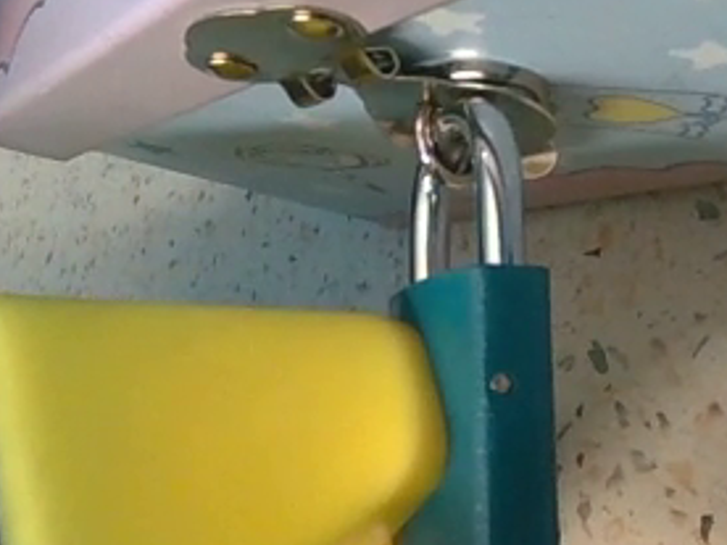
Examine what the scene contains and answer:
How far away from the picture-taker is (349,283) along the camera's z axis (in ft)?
0.654

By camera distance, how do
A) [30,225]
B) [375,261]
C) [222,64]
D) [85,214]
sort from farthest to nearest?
1. [30,225]
2. [85,214]
3. [375,261]
4. [222,64]

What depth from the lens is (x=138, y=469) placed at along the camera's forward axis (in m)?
0.080

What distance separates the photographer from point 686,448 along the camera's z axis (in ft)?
0.436

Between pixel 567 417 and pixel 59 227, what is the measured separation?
0.690 feet

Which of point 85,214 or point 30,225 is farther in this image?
point 30,225

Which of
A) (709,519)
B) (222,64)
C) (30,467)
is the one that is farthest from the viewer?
(709,519)

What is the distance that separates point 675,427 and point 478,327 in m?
0.063

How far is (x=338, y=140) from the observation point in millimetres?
128

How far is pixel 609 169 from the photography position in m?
0.130

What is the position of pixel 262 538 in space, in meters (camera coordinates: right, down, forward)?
(-0.008, 0.021, 0.081)

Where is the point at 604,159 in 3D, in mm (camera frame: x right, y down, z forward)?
(30, -14, 125)

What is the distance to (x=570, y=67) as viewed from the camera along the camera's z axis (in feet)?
0.304

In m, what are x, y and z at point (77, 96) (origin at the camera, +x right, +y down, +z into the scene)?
(-0.032, -0.020, 0.120)

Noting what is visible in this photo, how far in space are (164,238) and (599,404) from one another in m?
0.147

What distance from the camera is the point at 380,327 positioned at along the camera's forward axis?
0.090 metres

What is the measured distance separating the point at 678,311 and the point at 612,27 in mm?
64

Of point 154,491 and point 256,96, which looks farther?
point 256,96

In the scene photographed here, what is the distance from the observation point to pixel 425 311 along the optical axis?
8.9 cm

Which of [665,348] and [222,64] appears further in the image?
[665,348]

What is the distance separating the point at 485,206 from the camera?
0.291 feet

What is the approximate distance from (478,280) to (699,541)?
0.065 meters

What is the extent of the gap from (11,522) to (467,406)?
3.5cm
